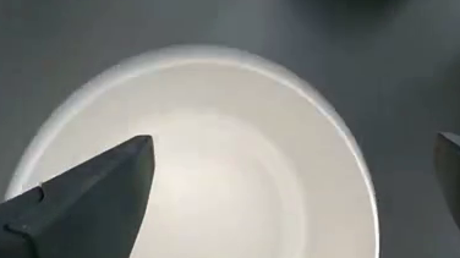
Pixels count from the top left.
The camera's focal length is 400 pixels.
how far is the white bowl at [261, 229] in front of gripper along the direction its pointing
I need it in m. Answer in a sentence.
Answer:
Looking down the gripper's axis, the fingertips are behind the white bowl at [261, 229] by 0.096 m.
